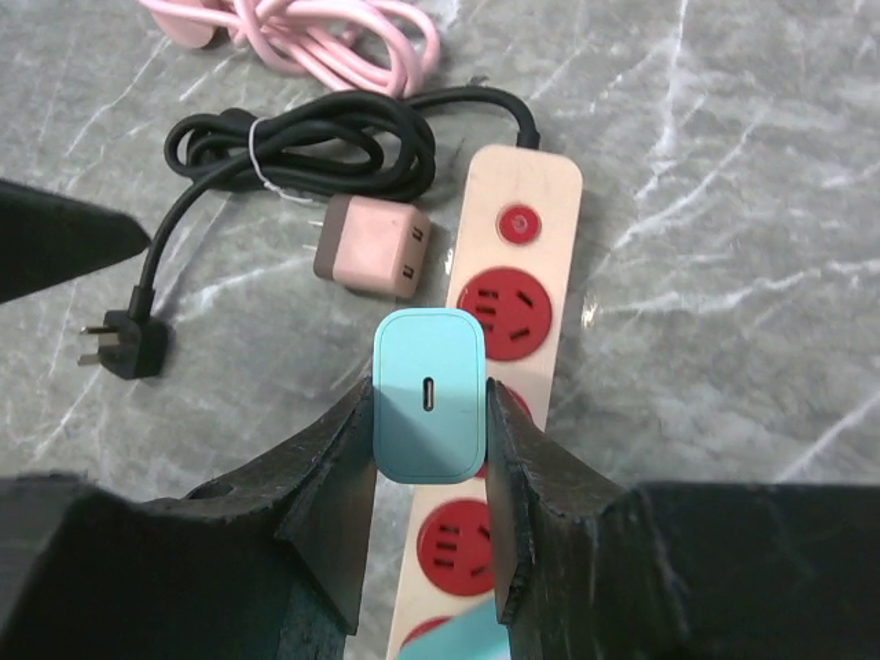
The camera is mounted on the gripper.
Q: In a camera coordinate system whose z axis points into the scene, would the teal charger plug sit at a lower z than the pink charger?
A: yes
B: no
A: A
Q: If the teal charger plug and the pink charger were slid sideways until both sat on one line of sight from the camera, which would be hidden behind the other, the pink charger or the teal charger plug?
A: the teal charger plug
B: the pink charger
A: B
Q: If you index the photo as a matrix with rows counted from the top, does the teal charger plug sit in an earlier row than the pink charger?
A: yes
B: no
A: B
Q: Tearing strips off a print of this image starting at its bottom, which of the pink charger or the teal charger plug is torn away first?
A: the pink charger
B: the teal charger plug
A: B
